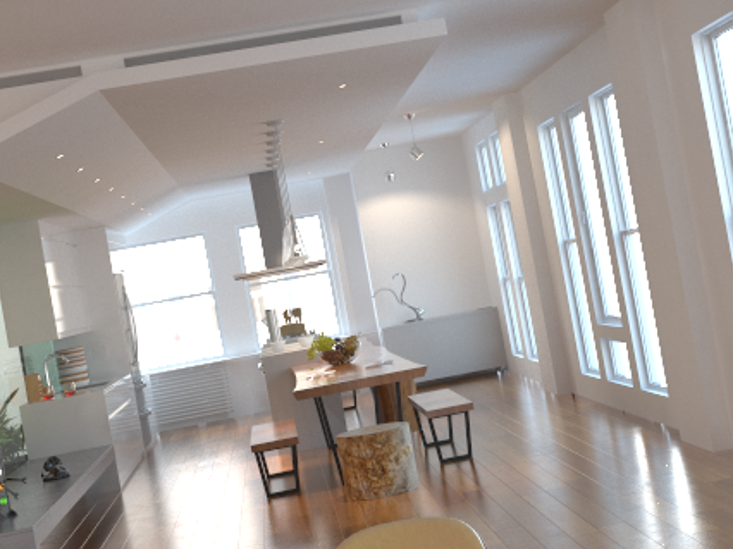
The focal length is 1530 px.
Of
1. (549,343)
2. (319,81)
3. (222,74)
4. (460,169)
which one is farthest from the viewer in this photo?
(460,169)

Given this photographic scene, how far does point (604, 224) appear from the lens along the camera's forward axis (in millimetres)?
10984

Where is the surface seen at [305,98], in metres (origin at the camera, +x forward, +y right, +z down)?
(9.67, -0.38, -1.11)

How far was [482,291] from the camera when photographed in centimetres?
1735

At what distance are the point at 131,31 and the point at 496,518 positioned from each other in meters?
3.08

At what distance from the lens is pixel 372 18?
800 centimetres

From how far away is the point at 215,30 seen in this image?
25.1 ft

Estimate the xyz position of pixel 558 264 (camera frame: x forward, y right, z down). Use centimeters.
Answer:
(1300, 164, -9)

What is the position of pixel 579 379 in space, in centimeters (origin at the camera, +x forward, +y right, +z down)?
(1301, 182, 90)

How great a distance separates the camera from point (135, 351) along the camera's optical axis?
15.6 meters

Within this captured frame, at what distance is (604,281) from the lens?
38.3 feet

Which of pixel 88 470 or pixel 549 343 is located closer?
pixel 88 470

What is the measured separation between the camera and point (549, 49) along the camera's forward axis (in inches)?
423

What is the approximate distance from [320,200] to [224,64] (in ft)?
32.7

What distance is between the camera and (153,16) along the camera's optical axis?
23.1 feet

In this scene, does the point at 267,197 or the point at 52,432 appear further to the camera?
the point at 267,197

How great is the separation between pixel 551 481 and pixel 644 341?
7.36ft

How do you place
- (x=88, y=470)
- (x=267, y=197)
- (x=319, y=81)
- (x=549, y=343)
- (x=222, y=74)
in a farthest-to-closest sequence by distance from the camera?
(x=267, y=197), (x=549, y=343), (x=88, y=470), (x=319, y=81), (x=222, y=74)

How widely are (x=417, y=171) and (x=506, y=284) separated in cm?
182

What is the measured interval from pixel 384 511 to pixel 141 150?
11.5ft

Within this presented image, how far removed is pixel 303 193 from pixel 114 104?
30.8 ft

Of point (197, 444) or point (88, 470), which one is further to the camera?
point (197, 444)

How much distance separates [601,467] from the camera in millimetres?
8978
